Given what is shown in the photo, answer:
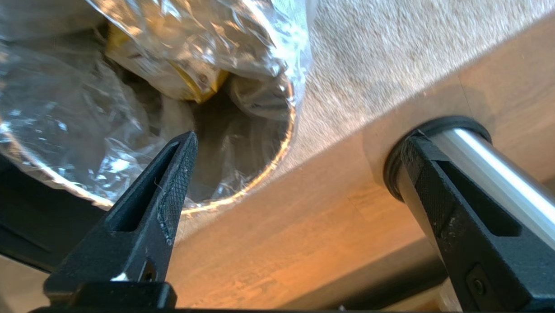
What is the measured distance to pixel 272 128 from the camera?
0.239 meters

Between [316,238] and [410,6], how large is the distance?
555mm

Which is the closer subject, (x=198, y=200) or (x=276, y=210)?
(x=198, y=200)

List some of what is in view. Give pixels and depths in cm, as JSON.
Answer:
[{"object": "steel tube", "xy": [486, 159], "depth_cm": 48.2}, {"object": "gold wrapper", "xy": [170, 77], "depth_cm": 32.3}]

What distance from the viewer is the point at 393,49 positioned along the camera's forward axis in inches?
19.25

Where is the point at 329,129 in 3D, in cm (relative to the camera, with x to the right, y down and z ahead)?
(10.3, -5.3, 57.0)

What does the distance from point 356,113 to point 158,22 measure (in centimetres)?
44.3

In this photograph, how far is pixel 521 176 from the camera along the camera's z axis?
17.32 inches

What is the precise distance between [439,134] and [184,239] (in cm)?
63.3

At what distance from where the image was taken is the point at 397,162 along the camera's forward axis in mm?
609

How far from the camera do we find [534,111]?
0.588 metres

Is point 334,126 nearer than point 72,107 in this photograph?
No

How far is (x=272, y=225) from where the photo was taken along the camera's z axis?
72.2 cm

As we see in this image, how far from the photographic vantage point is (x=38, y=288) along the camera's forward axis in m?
0.396

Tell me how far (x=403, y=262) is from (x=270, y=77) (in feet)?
2.765

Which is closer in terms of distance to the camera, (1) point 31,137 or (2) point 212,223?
(1) point 31,137

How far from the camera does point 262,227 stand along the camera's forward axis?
724mm

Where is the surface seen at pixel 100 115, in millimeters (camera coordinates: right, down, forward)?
(-164, -38, 270)
